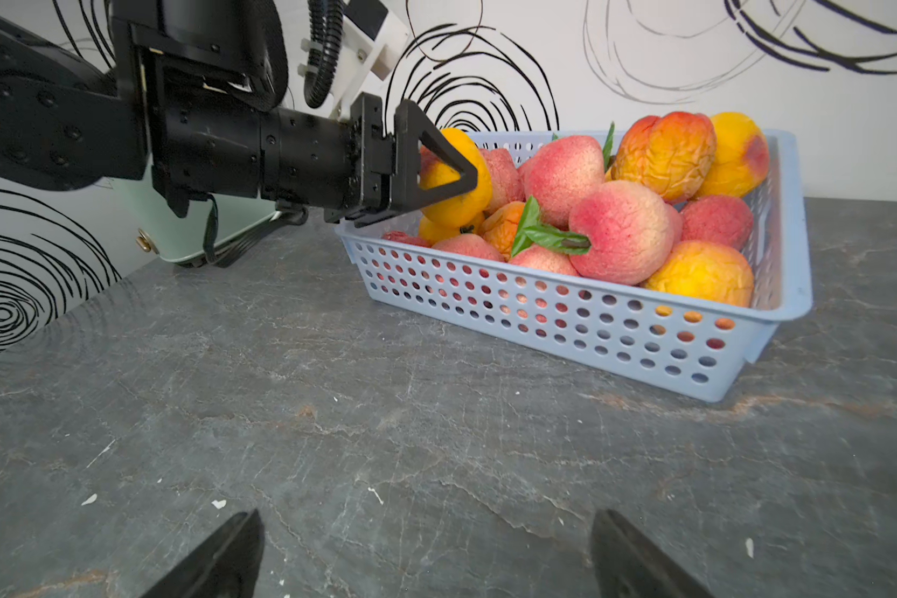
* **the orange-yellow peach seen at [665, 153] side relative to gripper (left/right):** Right
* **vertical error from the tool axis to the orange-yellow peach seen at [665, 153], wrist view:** 7 cm up
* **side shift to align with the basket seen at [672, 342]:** 15 cm right
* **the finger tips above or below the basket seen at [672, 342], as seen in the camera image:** Below
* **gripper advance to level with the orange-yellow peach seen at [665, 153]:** 24 cm
